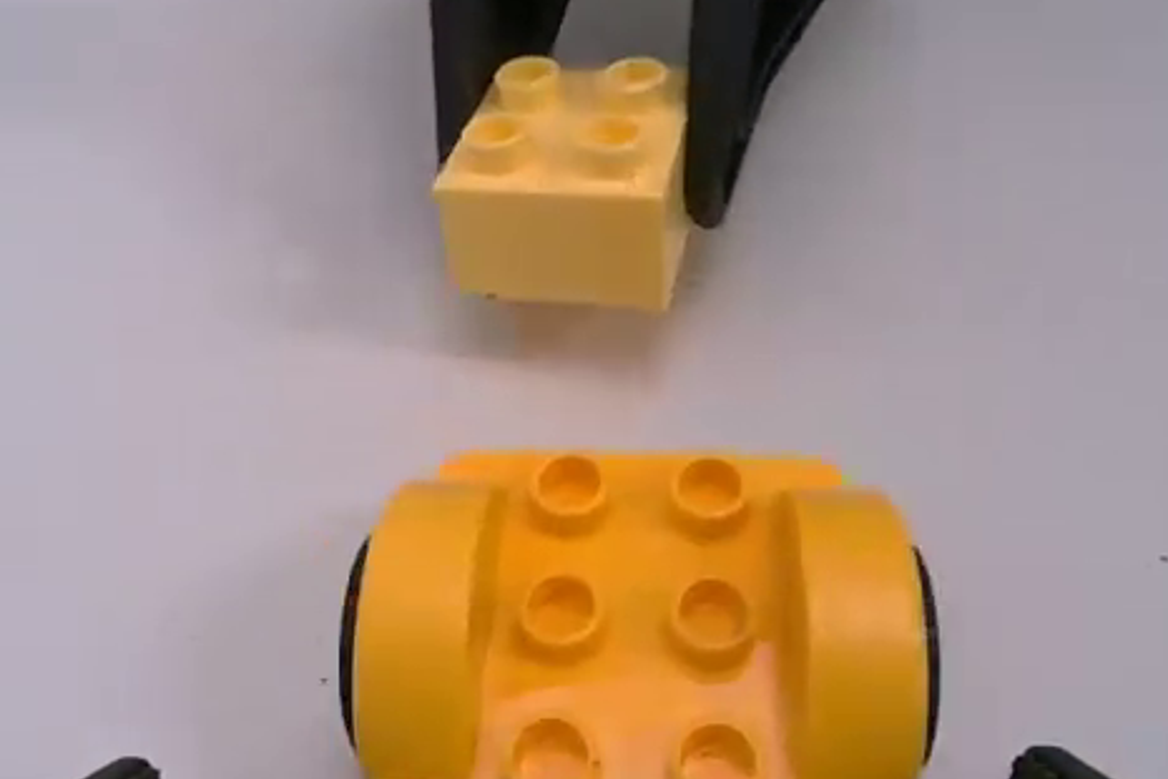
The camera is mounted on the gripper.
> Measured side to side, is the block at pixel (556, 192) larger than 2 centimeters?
yes
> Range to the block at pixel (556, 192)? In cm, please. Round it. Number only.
13
